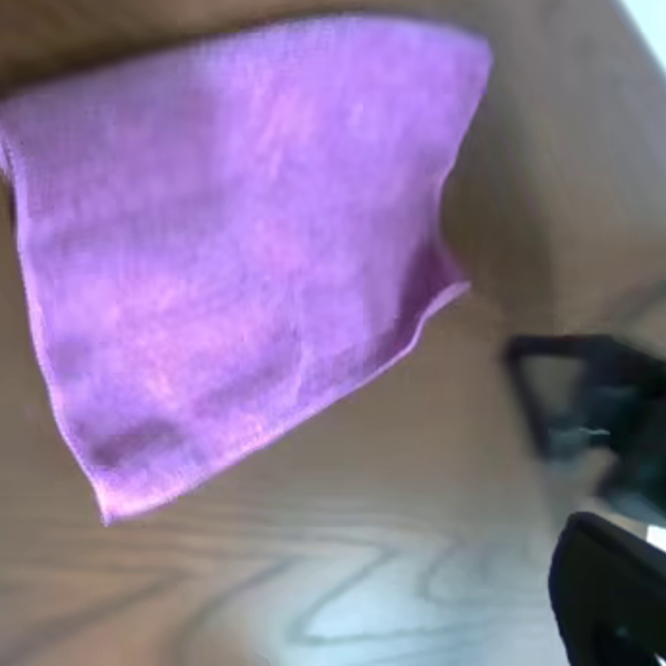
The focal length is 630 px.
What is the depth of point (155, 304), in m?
0.285
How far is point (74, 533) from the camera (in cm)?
27.6
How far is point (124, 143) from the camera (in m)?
0.267
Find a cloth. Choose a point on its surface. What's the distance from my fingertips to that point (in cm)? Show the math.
Where the fingertips would meet: pixel (238, 541), depth ≈ 9.5 cm
Cloth: pixel (228, 165), depth ≈ 29.7 cm
Forward = object depth - fingertip depth = 29.7 - 9.5 = 20.2 cm
Right of the fingertips ≈ -0.7 cm
Down from the fingertips ≈ -10.7 cm
Total distance = √(forward² + right² + down²) = √(20.2² + (-0.7)² + (-10.7)²) = 22.9 cm
